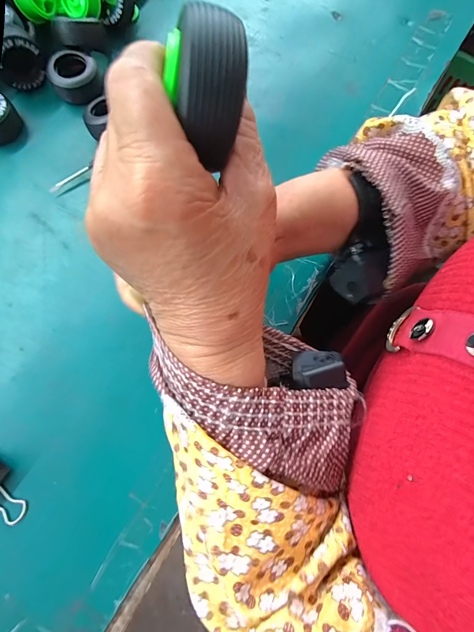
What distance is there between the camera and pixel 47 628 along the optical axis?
0.21 metres

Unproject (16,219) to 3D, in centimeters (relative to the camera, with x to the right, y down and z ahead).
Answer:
(-20.5, -9.0, 28.9)

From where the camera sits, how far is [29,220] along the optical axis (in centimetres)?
28.9

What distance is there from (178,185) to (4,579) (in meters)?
0.29

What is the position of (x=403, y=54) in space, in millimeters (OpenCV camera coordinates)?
(184, -290, 344)

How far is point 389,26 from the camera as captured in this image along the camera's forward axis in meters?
0.35

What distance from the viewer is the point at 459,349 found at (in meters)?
0.15

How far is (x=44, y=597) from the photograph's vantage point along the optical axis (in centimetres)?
21.4

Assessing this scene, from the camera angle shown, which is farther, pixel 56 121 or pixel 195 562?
pixel 56 121

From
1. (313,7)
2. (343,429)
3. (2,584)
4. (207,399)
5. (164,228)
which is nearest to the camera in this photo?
(164,228)

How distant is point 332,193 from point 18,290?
0.891 ft

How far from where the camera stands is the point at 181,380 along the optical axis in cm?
14.9

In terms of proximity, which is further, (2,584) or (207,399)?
(2,584)

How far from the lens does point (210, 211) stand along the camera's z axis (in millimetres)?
107

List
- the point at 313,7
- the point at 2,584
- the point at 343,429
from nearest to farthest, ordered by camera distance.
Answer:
the point at 343,429
the point at 2,584
the point at 313,7

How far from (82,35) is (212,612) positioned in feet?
1.62

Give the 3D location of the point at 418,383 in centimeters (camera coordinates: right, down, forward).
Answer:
(9.2, 3.4, 15.7)

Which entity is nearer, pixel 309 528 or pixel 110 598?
pixel 309 528

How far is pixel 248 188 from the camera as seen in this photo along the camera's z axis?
0.12m

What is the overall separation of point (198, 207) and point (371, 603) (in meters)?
0.19

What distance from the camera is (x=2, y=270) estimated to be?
27.9cm

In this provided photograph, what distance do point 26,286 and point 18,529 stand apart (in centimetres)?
19.2

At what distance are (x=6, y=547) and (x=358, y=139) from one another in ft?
1.29
